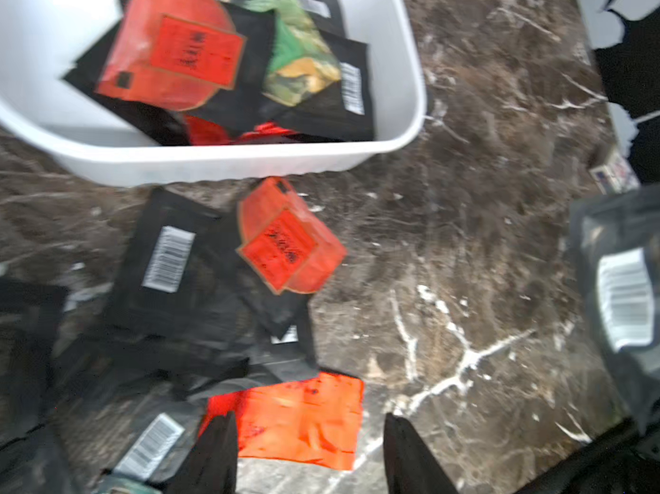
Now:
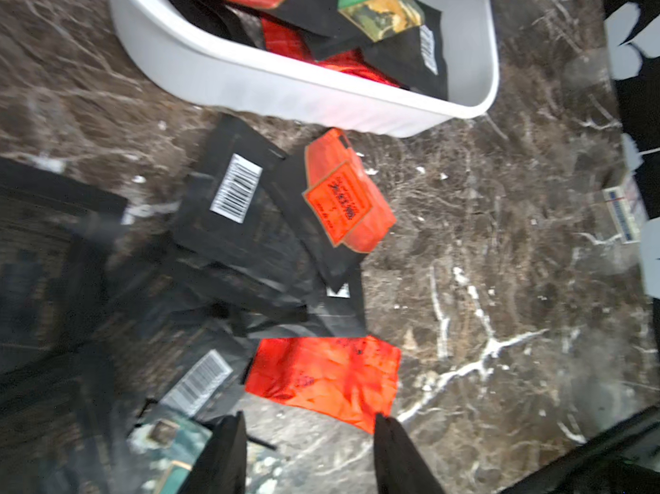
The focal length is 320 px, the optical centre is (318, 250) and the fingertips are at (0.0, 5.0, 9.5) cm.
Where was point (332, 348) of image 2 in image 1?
[282, 393]
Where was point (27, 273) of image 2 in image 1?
out of view
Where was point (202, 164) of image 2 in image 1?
[136, 240]
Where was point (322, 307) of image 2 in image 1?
[267, 356]
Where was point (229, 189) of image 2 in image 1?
[160, 262]
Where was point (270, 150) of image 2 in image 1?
[203, 213]
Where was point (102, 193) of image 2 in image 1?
[41, 287]
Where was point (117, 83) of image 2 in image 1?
[48, 182]
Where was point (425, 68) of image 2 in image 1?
[346, 111]
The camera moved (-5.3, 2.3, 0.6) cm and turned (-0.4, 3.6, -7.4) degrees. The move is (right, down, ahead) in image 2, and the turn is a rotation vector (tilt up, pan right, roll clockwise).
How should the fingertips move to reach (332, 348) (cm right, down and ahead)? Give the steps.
Match in image 1: (282, 393)
Lens distortion: small
Without the rotation = (282, 393) rotated by (0.4, -3.6, 7.4) degrees = (243, 385)
Disparity in x = 243 - 332 = -89 px
Pixels from centre = 243 - 318 = -75 px
Depth = (focal length * move right - pixels from centre * move ahead) / disparity = (320 * (-5.3) - (-75) * 0.6) / (-89) = (-1696 - (-45)) / (-89) = -1651 / (-89) = 18.6 cm
Right of the camera ~ 0.8 cm
Down from the camera ~ 5.4 cm
Offset = (right, down, depth) - fingertips = (0.8, 5.4, 18.6) - (0.0, 5.0, 9.5) = (0.8, 0.4, 9.1) cm
Between the fingers? no
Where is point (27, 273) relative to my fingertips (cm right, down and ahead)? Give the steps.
Match in image 1: out of view, so can't triangulate
Depth by eye ~ 13.1 cm
Right of the camera = (x - centre x) * depth / focal length = (27 - 318) * 13.1 / 320 = -11.9 cm
Down from the camera = (y - centre y) * depth / focal length = (273 - 250) * 13.1 / 320 = 0.9 cm
Offset = (right, down, depth) - fingertips = (-11.9, 0.9, 13.1) - (0.0, 5.0, 9.5) = (-11.9, -4.1, 3.6) cm
Between the fingers? no
